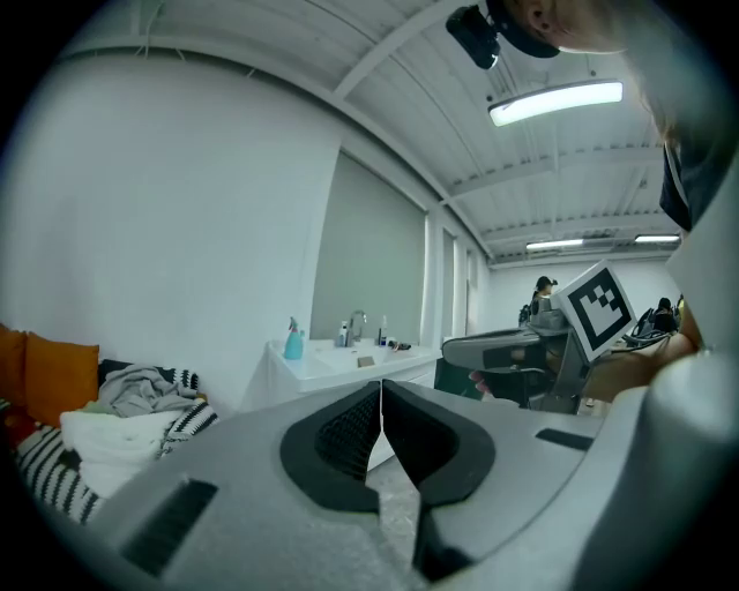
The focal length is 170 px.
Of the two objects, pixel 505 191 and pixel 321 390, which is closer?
pixel 321 390

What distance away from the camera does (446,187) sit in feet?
7.14

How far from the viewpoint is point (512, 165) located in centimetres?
156.2

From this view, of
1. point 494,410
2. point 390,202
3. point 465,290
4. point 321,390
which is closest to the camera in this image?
point 494,410

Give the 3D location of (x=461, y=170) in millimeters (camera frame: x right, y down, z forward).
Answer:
(1191, -1688, 1901)

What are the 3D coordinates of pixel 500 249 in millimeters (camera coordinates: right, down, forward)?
(3435, -1227, 4001)

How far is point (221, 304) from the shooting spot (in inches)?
28.22

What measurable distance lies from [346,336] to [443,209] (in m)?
2.53

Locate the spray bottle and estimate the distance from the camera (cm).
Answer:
(293, 341), 80.1 cm

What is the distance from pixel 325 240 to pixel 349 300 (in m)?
0.53

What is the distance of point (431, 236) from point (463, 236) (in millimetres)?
1241

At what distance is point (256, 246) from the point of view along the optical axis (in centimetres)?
84.3

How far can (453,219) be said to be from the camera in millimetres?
2771

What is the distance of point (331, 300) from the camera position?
135.8 centimetres

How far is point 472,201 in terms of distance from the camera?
2487mm

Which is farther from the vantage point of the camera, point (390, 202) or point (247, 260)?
point (390, 202)

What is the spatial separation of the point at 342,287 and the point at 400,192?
5.020ft

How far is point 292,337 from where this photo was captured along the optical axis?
0.80 metres
